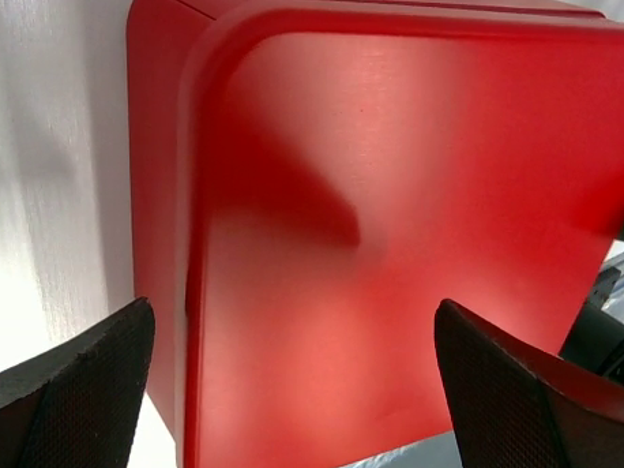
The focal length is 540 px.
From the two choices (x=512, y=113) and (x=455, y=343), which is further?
(x=512, y=113)

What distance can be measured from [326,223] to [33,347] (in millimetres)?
123

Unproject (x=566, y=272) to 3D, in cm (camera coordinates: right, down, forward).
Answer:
(10.2, 1.5, 21.4)

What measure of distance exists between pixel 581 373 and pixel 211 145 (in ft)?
0.278

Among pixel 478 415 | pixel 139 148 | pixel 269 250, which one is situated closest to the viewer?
pixel 478 415

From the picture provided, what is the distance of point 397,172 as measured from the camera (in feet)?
0.473

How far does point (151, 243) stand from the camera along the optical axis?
171 millimetres

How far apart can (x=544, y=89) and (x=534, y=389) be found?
101mm

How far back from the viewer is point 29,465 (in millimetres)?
76

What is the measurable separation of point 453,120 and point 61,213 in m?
0.124

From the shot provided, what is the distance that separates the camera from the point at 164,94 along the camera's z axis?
0.135m

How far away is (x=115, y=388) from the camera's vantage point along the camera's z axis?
4.37 inches

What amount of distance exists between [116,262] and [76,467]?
0.362 feet

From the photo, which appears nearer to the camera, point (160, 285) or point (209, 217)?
point (209, 217)

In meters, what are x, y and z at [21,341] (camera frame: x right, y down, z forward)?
(-0.103, 0.038, 0.186)

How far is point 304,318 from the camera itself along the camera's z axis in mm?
156

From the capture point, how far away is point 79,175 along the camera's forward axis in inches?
6.63

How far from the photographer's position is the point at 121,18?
15.3 cm

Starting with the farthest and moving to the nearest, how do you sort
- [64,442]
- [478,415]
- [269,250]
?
[269,250] > [478,415] > [64,442]

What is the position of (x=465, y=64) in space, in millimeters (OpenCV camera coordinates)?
(39, -43, 136)

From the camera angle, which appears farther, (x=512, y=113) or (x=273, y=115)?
(x=512, y=113)

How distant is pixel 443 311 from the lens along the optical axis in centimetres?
13.7

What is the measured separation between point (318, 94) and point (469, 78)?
4.4cm
